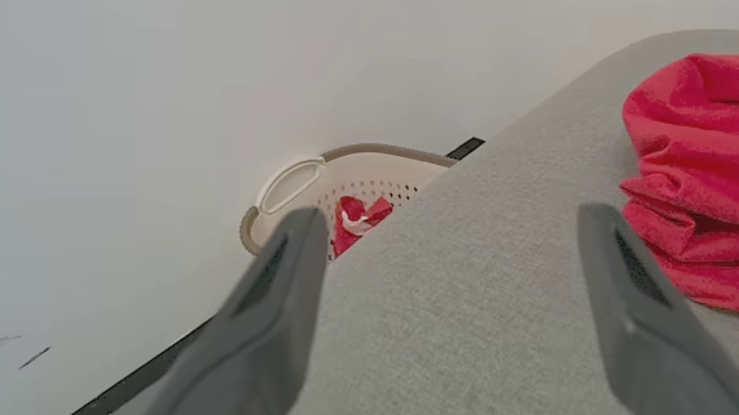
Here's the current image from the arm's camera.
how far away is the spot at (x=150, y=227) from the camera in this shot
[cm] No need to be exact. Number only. 78
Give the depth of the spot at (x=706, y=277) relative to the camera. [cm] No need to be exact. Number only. 26
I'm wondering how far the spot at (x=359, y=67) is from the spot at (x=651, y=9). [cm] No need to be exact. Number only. 38
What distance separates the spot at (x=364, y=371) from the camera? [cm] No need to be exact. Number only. 29
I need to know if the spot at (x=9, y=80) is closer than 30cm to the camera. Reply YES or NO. NO
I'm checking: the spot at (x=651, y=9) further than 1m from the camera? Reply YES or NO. NO
